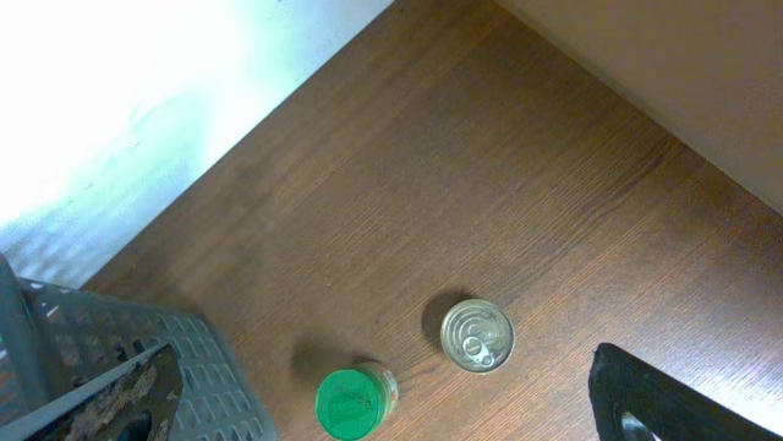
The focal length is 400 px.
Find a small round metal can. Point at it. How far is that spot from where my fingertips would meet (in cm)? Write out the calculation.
Where the fingertips would meet: pixel (387, 365), depth ≈ 9.5 cm
Small round metal can: pixel (477, 330), depth ≈ 41.7 cm
Forward = object depth - fingertip depth = 41.7 - 9.5 = 32.2 cm
Right of the fingertips ≈ 9.5 cm
Down from the fingertips ≈ 8.2 cm
Total distance = sqrt(forward^2 + right^2 + down^2) = sqrt(32.2^2 + 9.5^2 + 8.2^2) = 34.6 cm
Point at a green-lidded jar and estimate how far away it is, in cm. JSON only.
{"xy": [357, 398], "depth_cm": 37.8}
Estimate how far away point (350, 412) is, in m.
0.377
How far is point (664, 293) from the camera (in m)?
0.411
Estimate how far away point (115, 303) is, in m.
0.372
